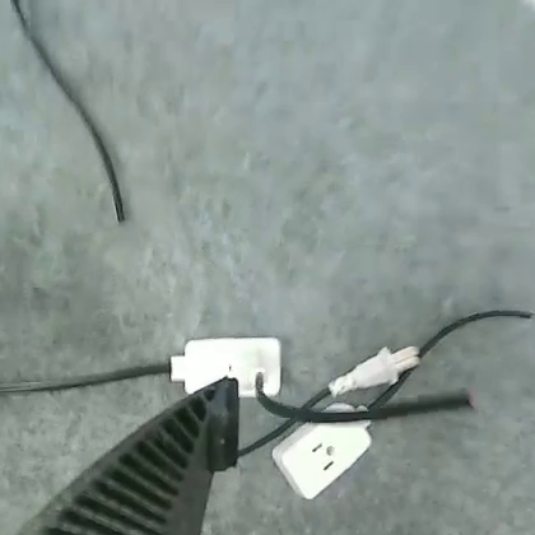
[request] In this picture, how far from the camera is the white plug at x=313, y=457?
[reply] About 31 cm.
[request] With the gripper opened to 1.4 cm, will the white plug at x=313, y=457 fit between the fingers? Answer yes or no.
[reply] no
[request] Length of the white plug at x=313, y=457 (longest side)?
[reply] 5 cm, roughly.
